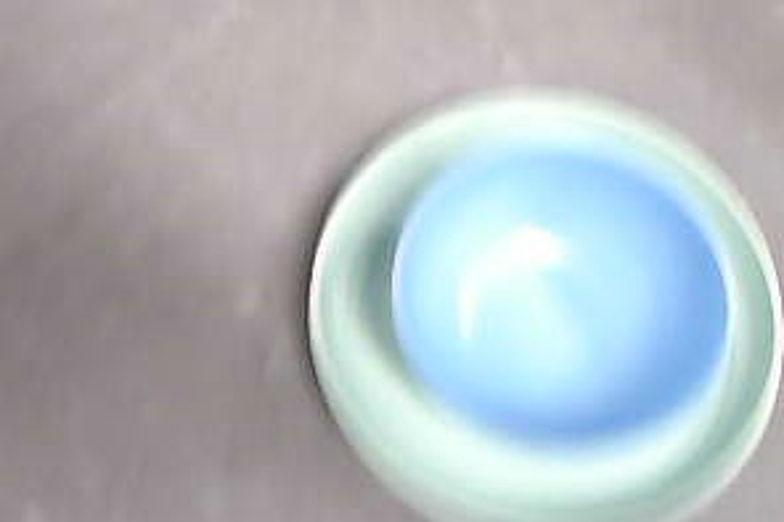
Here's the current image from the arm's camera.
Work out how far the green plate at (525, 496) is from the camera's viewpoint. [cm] 48.9 centimetres
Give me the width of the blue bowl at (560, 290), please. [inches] 5.4 inches
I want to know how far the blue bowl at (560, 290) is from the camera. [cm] 52.8 centimetres
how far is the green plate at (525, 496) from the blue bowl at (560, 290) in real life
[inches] 3.7 inches
